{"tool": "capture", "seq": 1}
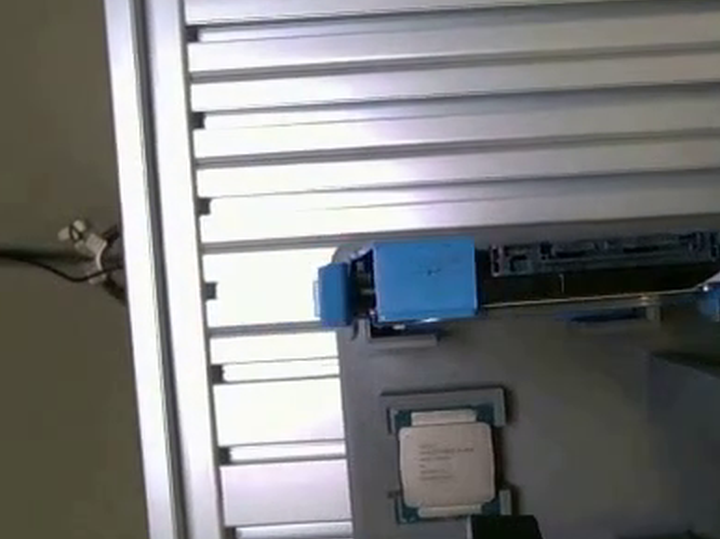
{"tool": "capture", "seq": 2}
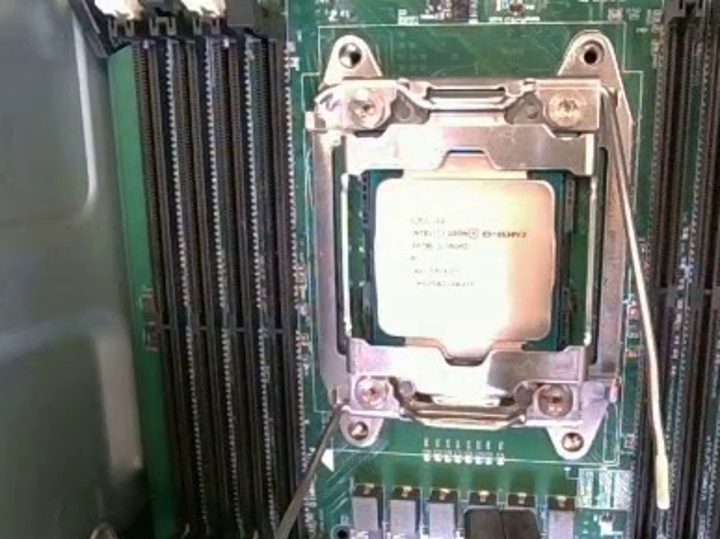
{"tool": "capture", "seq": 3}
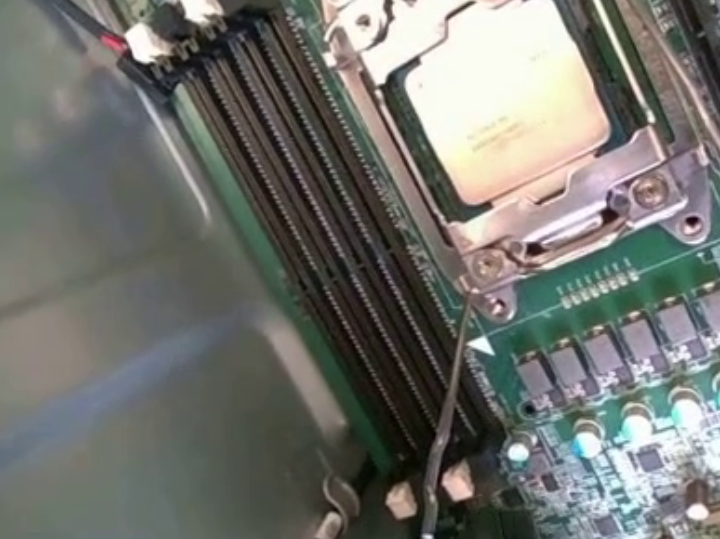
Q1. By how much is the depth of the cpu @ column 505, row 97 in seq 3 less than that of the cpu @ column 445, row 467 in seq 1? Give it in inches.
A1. 5.7

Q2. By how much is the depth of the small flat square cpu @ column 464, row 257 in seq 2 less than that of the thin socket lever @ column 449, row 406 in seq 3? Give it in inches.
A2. 1.6

